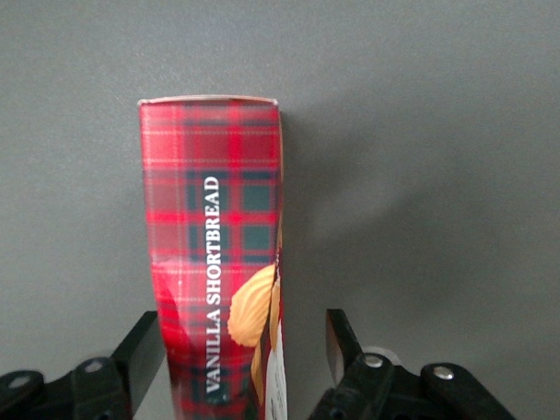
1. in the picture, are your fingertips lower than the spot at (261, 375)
no
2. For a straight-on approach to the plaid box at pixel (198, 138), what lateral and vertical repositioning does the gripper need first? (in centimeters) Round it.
1 centimeter left, 8 centimeters up
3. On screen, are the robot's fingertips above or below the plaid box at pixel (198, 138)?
below
